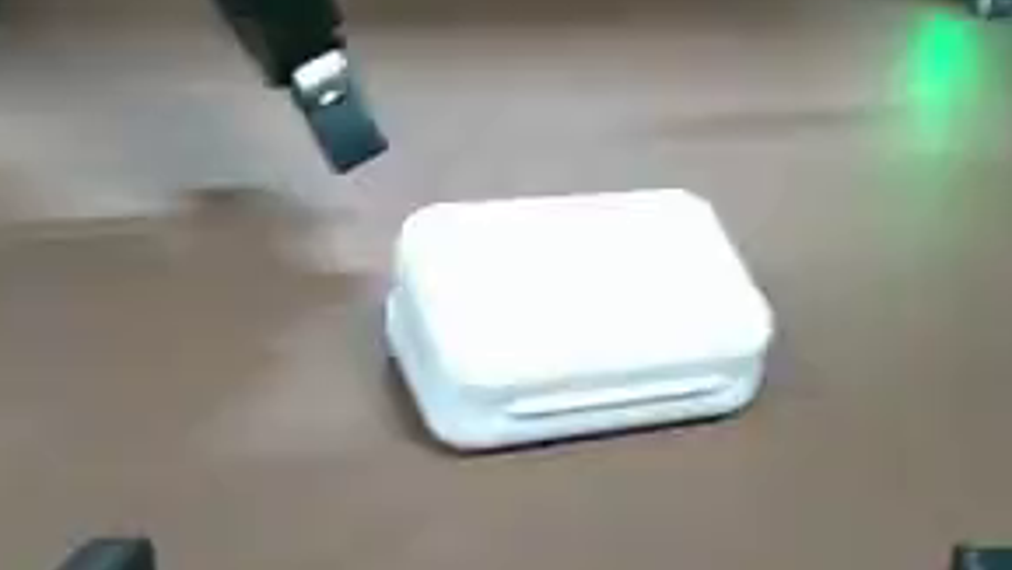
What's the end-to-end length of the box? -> 0.120 meters
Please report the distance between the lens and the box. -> 0.409 meters
